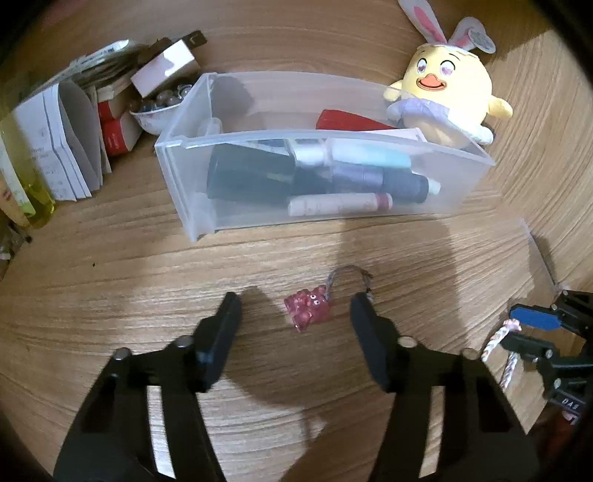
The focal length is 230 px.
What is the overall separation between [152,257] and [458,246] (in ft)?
0.827

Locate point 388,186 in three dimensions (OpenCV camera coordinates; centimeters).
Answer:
(6.6, -3.8, 15.1)

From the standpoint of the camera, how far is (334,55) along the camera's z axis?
0.841ft

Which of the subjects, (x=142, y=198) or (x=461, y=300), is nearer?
(x=461, y=300)

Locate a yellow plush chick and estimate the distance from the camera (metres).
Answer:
(450, 98), 0.202 metres

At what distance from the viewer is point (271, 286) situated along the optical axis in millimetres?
136

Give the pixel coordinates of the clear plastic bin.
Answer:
(371, 141)

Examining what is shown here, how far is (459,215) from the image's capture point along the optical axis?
198mm

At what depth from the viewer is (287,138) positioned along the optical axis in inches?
4.05

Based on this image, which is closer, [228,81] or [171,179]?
[171,179]

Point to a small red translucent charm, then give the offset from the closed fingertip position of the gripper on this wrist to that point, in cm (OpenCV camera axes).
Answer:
[307,309], offset (0.7, 0.4, -0.7)

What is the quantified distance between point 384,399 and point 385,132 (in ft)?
0.704

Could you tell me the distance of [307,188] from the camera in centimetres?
14.0

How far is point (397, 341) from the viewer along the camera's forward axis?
2.89 inches

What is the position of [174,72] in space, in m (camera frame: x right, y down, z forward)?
(-0.131, -0.181, 0.169)

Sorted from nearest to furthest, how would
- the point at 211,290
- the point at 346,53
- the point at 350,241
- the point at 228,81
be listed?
the point at 211,290
the point at 350,241
the point at 228,81
the point at 346,53

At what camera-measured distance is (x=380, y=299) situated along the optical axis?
13.6 centimetres

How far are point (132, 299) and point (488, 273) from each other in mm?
290

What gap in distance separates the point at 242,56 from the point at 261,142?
0.249 metres

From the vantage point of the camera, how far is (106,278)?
121mm
